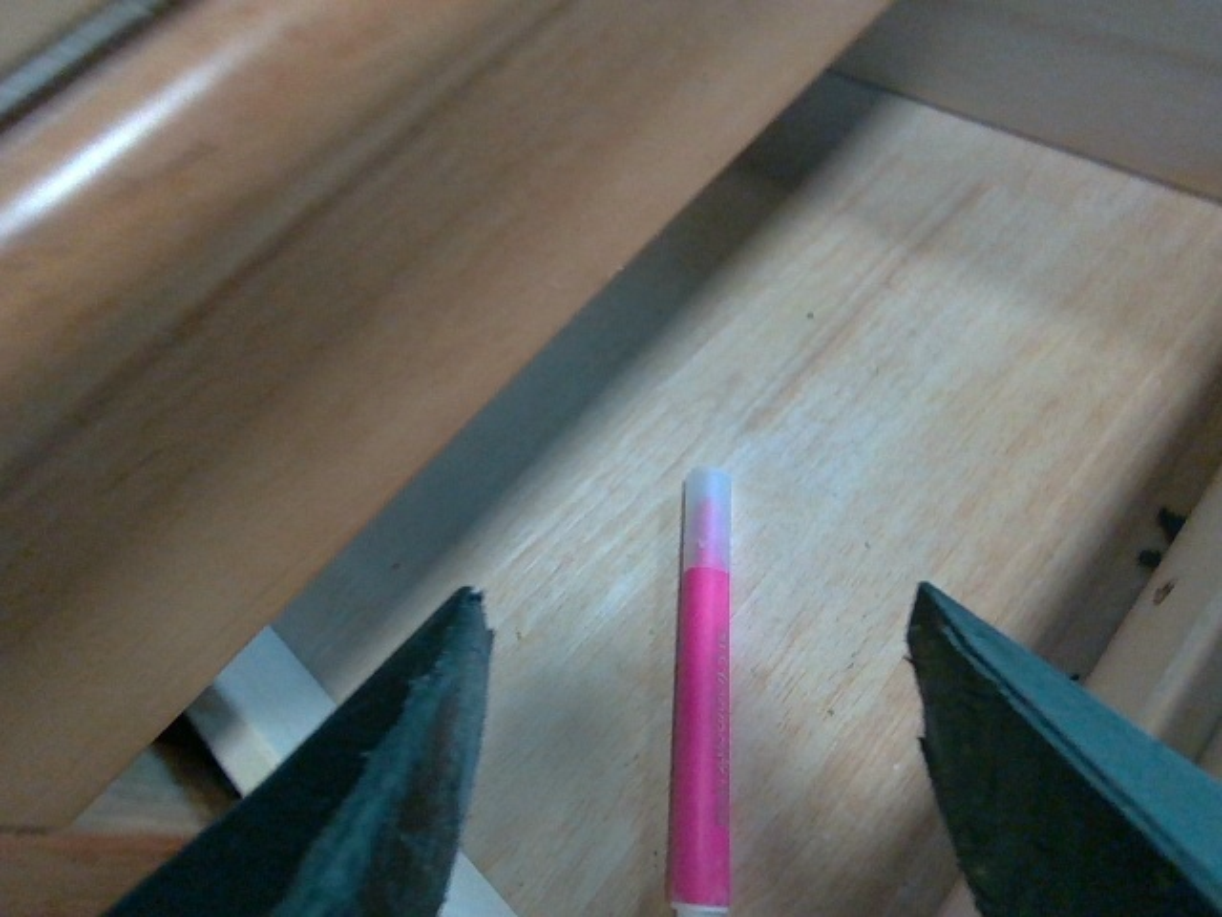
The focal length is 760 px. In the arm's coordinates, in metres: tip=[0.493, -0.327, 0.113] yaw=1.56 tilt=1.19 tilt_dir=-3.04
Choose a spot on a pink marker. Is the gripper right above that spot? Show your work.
Pink marker: pixel (701, 667)
Where the gripper would land: (776, 842)
Error right in the picture ≈ -0.016 m
Error up in the picture ≈ 0.047 m
Picture right, in the arm's axes = (cos(yaw), sin(yaw)) = (cos(1.56), sin(1.56)) = (0.011, 1.000)
Picture up, in the arm's axes = (-sin(yaw), cos(yaw)) = (-1.000, 0.011)
Move = error right · picture right + error up · picture up = -0.016 · (0.011, 1.000) + 0.047 · (-1.000, 0.011) = (-0.047, -0.015) m
Goal = tip + move = (0.493, -0.327) + (-0.047, -0.015) = (0.446, -0.342) m
Distance to move = √((-0.047)² + (-0.015)²) = 0.049 m
Lined up (within 0.02 m)? 0.049 ≥ 0.02, so no
